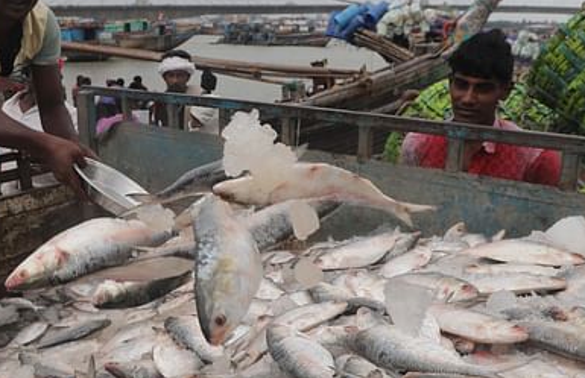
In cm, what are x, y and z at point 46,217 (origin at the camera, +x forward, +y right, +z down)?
(493, -185, 21)

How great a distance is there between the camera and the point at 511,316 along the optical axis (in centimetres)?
275

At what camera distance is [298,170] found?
2699 millimetres

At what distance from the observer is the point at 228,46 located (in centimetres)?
7749

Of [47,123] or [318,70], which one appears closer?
[47,123]

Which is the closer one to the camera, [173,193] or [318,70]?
[173,193]

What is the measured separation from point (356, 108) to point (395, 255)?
4644mm

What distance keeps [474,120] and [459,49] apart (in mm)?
471

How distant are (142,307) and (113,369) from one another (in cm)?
90

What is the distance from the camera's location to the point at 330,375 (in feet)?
7.72

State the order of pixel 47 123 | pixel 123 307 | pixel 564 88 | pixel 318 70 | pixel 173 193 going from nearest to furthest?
pixel 173 193
pixel 123 307
pixel 47 123
pixel 564 88
pixel 318 70

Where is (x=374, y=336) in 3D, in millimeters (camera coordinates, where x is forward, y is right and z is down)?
(2510, 302, 551)

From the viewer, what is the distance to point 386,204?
9.50ft

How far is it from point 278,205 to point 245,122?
36cm

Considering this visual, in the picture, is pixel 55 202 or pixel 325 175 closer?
pixel 325 175

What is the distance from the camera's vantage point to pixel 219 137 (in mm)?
4874

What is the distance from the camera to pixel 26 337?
3.45 metres

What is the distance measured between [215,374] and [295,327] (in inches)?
15.3

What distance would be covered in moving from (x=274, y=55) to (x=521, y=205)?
195ft

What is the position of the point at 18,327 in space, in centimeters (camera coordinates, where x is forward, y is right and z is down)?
(387, -165, 83)

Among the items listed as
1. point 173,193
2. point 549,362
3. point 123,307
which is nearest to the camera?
point 549,362

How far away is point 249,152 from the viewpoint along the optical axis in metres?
2.61

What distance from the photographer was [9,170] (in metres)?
4.83
